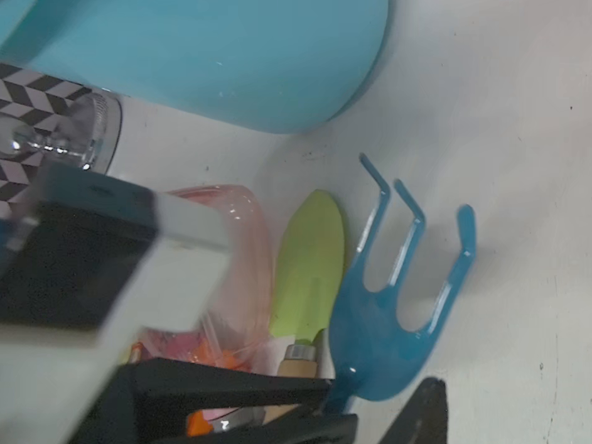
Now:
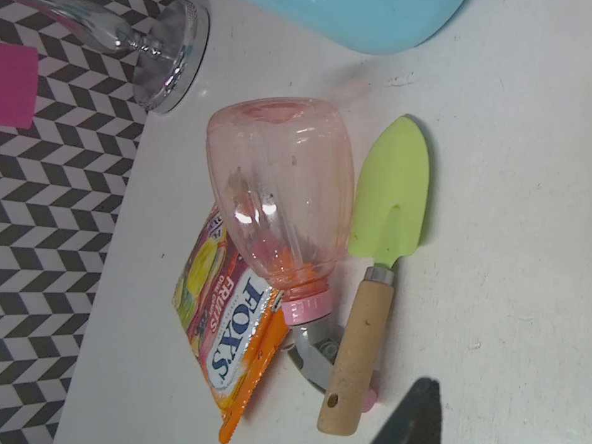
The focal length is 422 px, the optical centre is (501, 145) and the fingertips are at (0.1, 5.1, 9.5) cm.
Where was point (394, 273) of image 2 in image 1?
[316, 348]
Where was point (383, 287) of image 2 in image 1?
[306, 364]
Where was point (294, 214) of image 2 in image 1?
[209, 301]
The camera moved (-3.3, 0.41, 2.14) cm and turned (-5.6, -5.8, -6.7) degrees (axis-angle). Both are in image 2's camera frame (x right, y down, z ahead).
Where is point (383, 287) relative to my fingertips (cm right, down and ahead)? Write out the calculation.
Match in image 1: (306, 364)
Lens distortion: small
Without the rotation = (306, 364) rotated by (5.6, 5.8, 6.7) degrees = (343, 287)
Disparity in x = 343 − 383 = -40 px
Pixels from centre = 343 − 501 = -158 px
Depth = (focal length × move right − pixels from centre × move ahead) / disparity = (422 × (-3.3) − (-158) × 2.14) / (-40) = (-1392.6 − (-338.12)) / (-40) = -1054.48 / (-40) = 26.4 cm
Right of the camera ≈ -7.5 cm
Down from the camera ≈ 8.4 cm
From the fingertips = (right, down, depth) − fingertips = (-7.5, 8.4, 26.4) − (0.1, 5.1, 9.5) = (-7.6, 3.3, 16.9) cm
If I closed now, would that point be between the fingertips? no
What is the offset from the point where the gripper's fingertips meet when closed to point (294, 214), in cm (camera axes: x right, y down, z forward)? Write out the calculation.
Match in image 1: (209, 301)
Lens distortion: small
Without the rotation = (209, 301) rotated by (5.6, 5.8, 6.7) degrees = (262, 218)
Disparity in x = 262 − 294 = -32 px
Pixels from centre = 262 − 501 = -239 px
Depth = (focal length × move right − pixels from centre × move ahead) / disparity = (422 × (-3.3) − (-239) × 2.14) / (-32) = (-1392.6 − (-511.46)) / (-32) = -881.14 / (-32) = 27.5 cm
Right of the camera ≈ -13.7 cm
Down from the camera ≈ 4.2 cm
From the fingertips = (right, down, depth) − fingertips = (-13.7, 4.2, 27.5) − (0.1, 5.1, 9.5) = (-13.8, -0.9, 18.0) cm
If I closed now, would that point be between the fingertips? no
